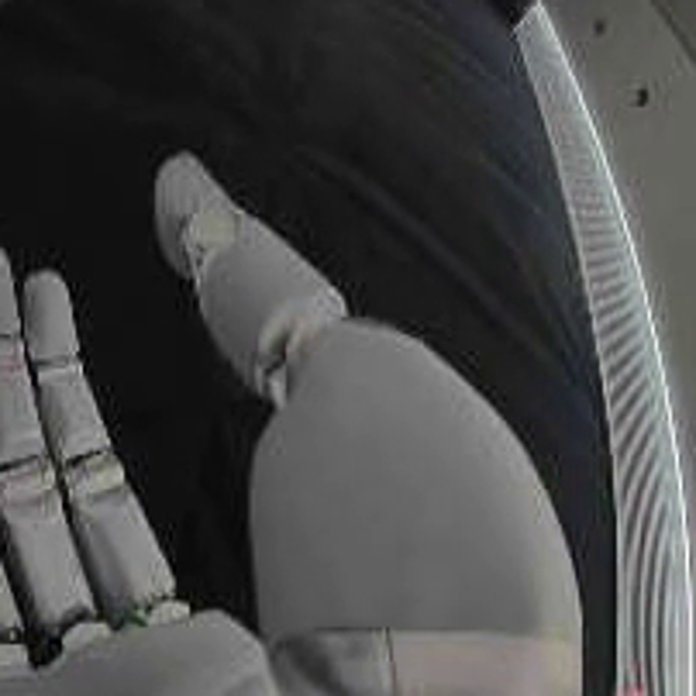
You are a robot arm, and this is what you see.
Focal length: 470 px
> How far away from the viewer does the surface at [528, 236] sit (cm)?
Approx. 151.2cm
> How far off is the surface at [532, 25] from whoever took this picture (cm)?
Approx. 249.5cm
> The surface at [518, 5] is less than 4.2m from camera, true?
Yes
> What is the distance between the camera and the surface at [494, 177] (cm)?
Approx. 149.4cm
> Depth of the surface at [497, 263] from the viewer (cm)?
Approx. 131.3cm
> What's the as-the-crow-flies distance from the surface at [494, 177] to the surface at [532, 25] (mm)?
Approx. 1590mm
